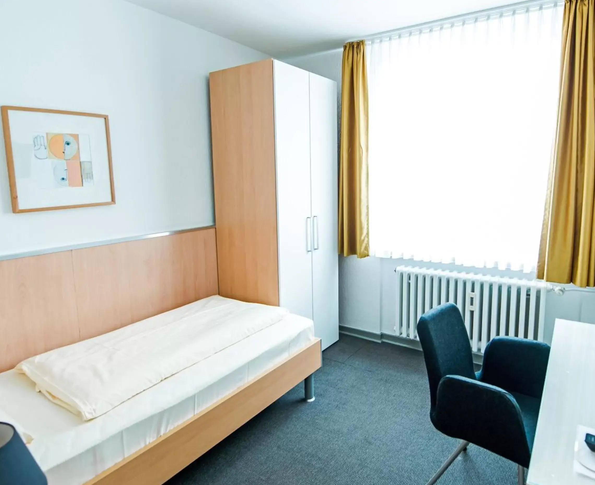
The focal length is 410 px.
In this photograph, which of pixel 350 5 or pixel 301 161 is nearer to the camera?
pixel 350 5

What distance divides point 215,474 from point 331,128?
2635mm

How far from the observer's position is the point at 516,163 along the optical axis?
9.16 feet

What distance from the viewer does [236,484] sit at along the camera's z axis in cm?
209

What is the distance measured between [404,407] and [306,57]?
313cm

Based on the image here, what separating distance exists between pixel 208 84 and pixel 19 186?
1.57 metres

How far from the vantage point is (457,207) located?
10.1 feet

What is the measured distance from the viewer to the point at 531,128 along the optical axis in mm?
2699

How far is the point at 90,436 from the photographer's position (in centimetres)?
164

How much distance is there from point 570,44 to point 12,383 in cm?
365

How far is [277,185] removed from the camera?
292 cm

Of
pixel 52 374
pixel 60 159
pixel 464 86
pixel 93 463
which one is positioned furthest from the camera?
pixel 464 86

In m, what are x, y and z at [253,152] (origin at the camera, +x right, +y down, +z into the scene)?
(-0.32, -0.66, 2.98)

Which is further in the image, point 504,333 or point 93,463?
point 504,333

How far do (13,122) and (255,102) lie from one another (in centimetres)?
144

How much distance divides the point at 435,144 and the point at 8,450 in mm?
3052

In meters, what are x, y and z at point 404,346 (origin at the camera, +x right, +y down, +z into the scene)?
(0.96, 0.93, 3.61)

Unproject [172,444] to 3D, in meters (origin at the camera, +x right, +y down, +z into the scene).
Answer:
(-0.56, 0.91, 1.88)

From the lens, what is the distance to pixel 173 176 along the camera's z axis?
9.89 feet

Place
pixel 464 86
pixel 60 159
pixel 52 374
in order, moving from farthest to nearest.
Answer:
pixel 464 86 → pixel 60 159 → pixel 52 374

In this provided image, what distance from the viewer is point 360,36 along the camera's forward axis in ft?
10.9

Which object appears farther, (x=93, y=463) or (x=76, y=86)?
(x=76, y=86)

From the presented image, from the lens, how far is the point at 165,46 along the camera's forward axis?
9.40 feet
